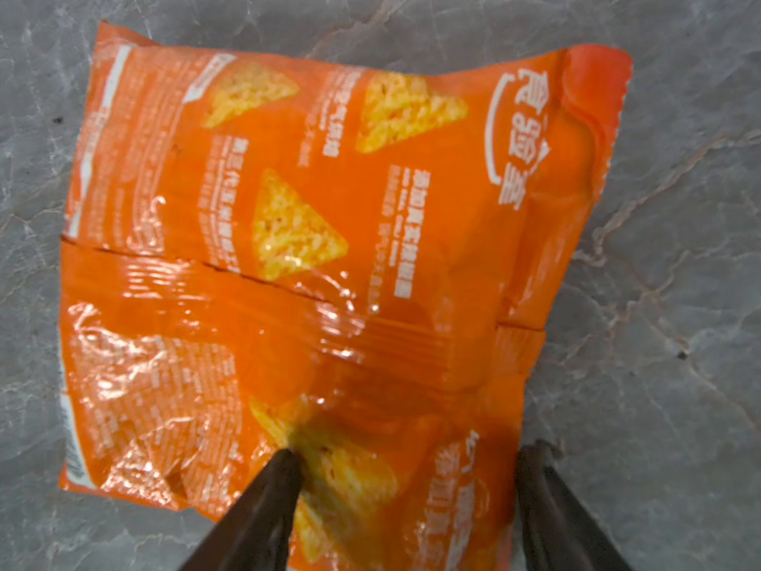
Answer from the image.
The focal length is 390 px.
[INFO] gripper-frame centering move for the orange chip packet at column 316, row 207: Left 17 mm, up 60 mm.
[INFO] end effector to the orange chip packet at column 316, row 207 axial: 12 mm.
